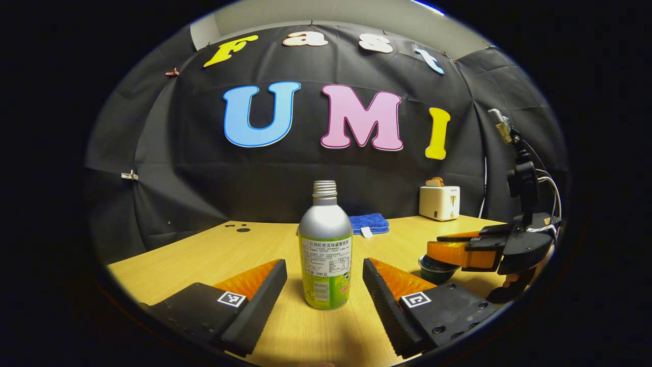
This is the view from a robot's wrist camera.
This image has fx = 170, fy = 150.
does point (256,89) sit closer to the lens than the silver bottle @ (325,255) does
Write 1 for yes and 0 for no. 0
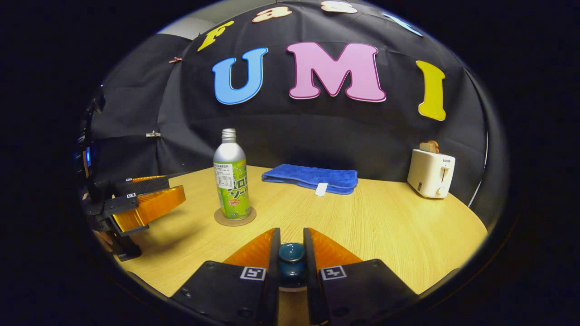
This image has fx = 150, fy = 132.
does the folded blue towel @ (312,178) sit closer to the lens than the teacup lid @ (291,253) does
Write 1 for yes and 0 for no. 0
